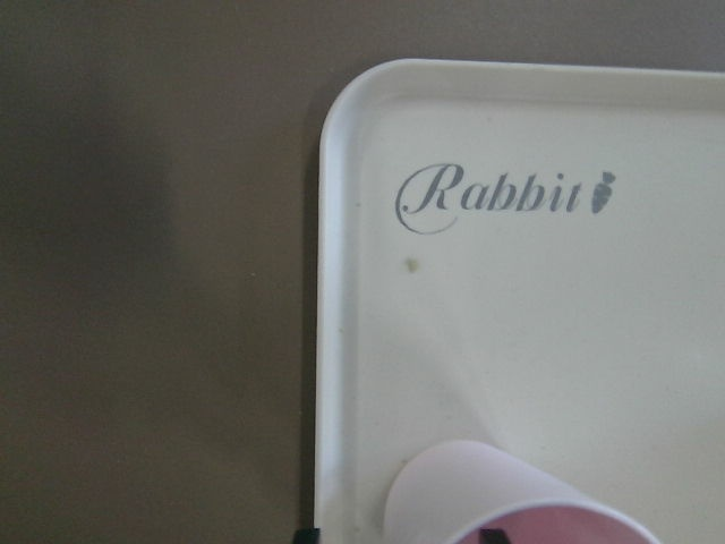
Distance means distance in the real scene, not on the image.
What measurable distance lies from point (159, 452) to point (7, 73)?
0.501 feet

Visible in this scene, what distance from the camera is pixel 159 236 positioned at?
0.651 ft

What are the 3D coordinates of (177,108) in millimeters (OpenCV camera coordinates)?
(-70, -63, 200)

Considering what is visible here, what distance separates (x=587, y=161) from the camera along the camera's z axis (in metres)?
0.210

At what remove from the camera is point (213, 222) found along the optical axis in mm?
200

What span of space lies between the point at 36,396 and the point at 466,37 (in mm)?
213

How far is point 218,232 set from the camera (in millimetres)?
200

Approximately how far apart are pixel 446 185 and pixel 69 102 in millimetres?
146

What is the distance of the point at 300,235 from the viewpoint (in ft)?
0.664

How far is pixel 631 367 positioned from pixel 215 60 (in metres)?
0.202

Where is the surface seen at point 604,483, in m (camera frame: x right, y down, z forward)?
(0.095, 0.082, 0.207)

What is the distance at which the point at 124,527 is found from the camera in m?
0.195

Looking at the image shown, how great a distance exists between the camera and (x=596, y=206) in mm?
210

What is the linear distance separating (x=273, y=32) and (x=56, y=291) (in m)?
0.128

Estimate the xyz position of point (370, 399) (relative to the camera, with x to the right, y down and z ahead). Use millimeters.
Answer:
(3, 48, 202)

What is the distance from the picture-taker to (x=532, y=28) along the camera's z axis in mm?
211

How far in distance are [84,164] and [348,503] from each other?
162 millimetres

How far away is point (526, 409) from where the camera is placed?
206mm
